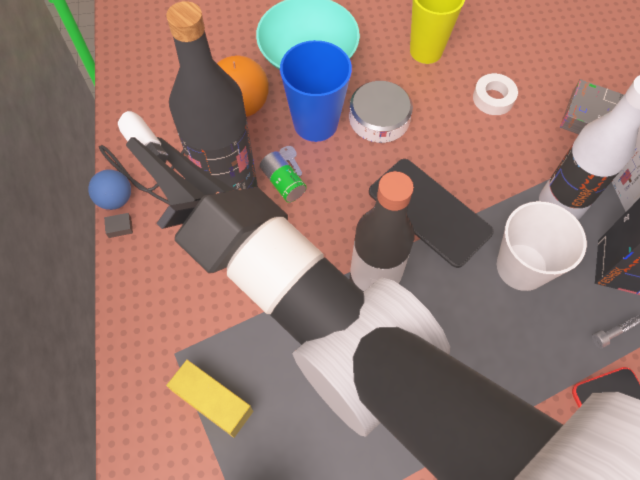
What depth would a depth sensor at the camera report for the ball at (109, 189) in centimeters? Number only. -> 74.1
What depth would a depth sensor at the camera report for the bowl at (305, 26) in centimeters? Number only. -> 90.7
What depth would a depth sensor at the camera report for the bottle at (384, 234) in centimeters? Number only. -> 57.8
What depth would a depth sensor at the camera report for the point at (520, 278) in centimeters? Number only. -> 69.7
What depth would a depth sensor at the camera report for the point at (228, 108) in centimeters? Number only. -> 60.8
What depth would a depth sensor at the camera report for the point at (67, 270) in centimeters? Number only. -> 105.2
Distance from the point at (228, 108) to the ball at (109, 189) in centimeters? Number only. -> 22.3
